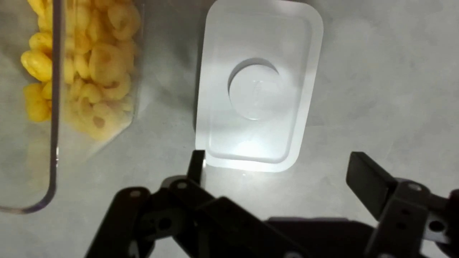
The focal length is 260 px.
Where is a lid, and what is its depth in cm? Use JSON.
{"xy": [263, 34], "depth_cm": 24.7}
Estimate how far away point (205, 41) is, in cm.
24.0
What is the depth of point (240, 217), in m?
0.088
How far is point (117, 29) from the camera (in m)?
0.226
